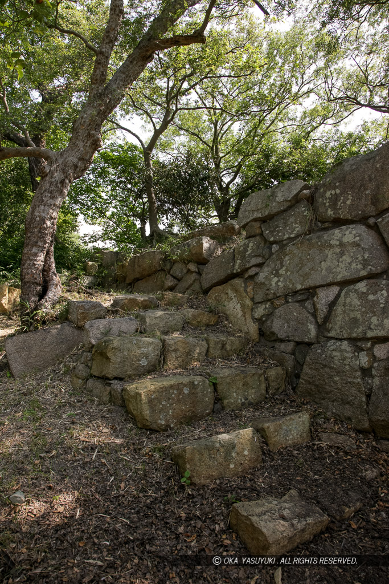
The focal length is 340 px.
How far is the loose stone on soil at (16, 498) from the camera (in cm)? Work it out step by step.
Edge pixels: (8, 498), (25, 498)
Physical span ≈ 9.9 cm
Apparent span = 25 - 8 = 17 px
Distance from the camera = focal length · physical span / apparent span = 340 · 9.9 / 17 = 198.0 cm
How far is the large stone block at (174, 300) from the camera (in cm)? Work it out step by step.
Edge pixels: (156, 298), (188, 299)
Physical span ≈ 39.1 cm
Apparent span = √((188 - 156)² + (299 - 298)²) = 32 px
Distance from the camera = focal length · physical span / apparent span = 340 · 39.1 / 32 = 415.4 cm
